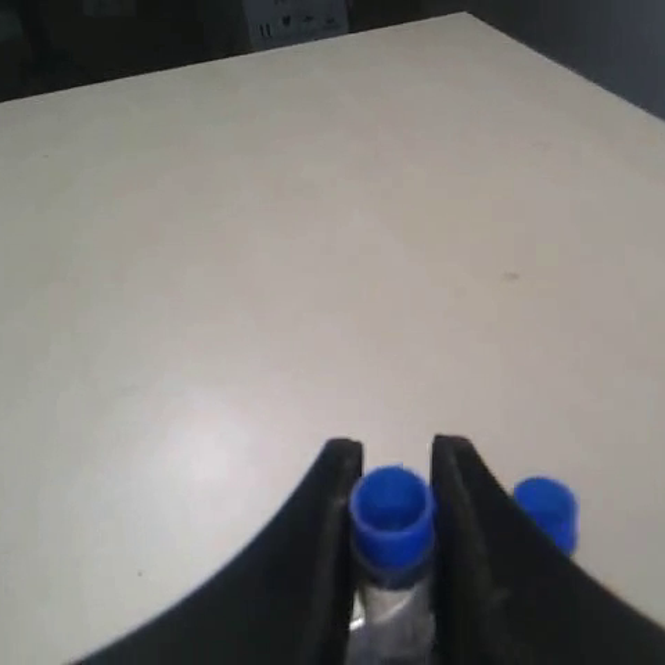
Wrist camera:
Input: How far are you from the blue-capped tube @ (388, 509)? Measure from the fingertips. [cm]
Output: I estimate 2.2 cm.
